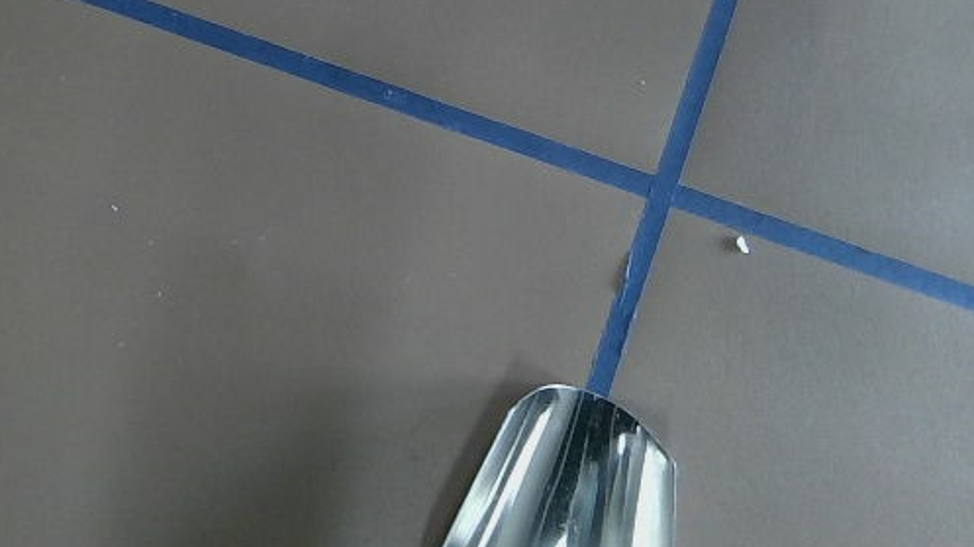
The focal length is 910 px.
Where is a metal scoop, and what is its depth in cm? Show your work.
Pixel: (563, 532)
Endpoints: (465, 500), (673, 500)
Apparent size = 673 - 465 = 208 px
Real size: about 8.5 cm
Distance from the camera = focal length * real size / apparent size = 910 * 8.5 / 208 = 37.2 cm
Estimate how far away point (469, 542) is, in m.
0.35
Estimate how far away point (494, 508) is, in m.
0.35
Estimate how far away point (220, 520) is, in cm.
36.7
